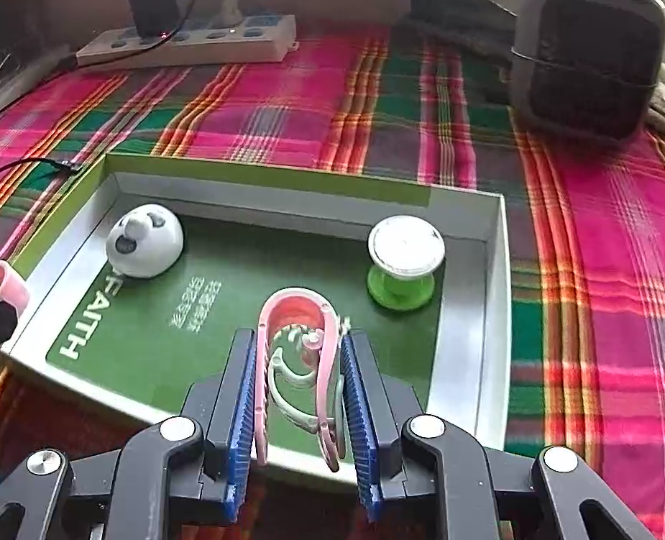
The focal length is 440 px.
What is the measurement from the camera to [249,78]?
374mm

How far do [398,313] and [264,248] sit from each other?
0.267ft

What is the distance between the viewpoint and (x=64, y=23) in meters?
0.488

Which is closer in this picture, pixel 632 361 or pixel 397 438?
pixel 397 438

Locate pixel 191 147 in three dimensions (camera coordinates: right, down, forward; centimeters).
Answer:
(-10.3, -9.0, 30.6)

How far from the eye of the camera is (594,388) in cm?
18.1

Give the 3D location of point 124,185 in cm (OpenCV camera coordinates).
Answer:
(-13.8, -5.4, 26.7)

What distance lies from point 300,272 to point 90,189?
14.4 centimetres

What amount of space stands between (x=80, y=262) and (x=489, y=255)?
23.4 cm

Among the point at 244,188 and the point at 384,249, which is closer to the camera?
the point at 384,249

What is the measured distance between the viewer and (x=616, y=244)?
236 mm

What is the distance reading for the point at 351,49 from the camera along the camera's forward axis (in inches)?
16.06

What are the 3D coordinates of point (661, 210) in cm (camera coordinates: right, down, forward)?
(24.0, -3.7, 25.5)

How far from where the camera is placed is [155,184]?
26.0 centimetres

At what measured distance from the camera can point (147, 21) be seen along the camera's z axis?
1.294 ft

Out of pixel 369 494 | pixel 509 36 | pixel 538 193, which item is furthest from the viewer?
pixel 509 36

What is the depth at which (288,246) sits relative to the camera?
0.240 metres

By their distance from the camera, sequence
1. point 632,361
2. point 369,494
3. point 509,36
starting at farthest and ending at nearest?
point 509,36 → point 632,361 → point 369,494

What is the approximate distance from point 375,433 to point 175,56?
443 mm

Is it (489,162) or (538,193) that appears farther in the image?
(489,162)

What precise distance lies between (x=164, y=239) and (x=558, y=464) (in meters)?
0.213

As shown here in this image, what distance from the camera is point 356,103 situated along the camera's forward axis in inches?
13.32

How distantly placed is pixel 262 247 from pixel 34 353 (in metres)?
0.140
